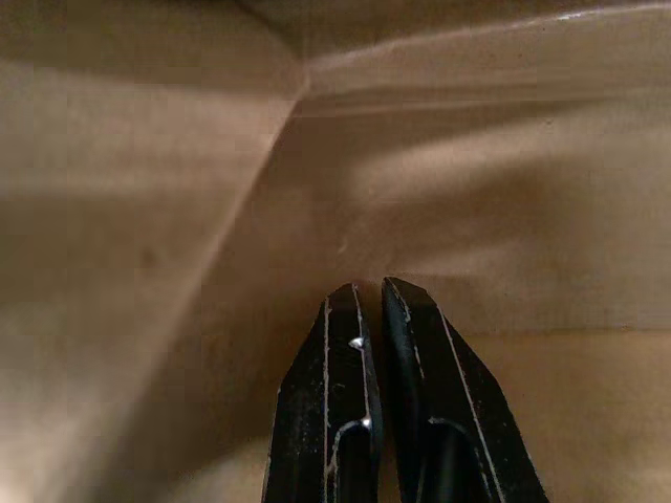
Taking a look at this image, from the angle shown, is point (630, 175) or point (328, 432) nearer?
point (328, 432)

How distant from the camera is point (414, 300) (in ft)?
0.279

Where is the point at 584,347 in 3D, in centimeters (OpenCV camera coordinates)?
(5.8, 2.2, 9.4)

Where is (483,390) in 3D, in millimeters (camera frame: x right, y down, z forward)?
(24, 22, 65)

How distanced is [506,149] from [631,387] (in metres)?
0.064

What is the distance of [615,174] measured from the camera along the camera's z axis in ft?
0.372

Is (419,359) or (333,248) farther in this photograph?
(333,248)

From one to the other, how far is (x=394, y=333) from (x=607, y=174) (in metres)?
0.077

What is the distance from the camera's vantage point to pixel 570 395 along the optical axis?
9.1 cm

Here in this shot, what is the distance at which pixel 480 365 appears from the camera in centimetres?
6.9

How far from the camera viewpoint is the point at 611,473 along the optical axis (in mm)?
90

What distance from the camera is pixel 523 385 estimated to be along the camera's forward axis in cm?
9.3

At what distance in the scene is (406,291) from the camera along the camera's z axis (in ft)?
0.292

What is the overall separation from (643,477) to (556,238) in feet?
0.180

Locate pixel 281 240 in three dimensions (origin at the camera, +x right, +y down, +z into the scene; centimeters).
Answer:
(-1.3, -0.3, 11.4)

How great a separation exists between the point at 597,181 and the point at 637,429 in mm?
61

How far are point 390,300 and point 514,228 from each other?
0.132 ft

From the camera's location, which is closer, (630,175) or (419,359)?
(419,359)

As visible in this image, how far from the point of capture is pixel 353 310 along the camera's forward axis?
3.19 inches

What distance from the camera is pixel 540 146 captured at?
111mm
